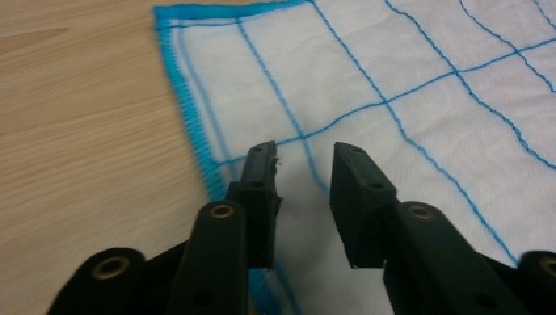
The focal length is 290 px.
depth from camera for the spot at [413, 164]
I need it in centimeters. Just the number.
13
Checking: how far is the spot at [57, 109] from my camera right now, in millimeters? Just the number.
128
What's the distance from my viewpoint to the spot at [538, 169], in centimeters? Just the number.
13
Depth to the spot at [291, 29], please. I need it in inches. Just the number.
6
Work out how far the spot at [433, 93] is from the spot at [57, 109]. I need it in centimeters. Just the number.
18
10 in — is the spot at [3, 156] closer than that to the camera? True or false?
true
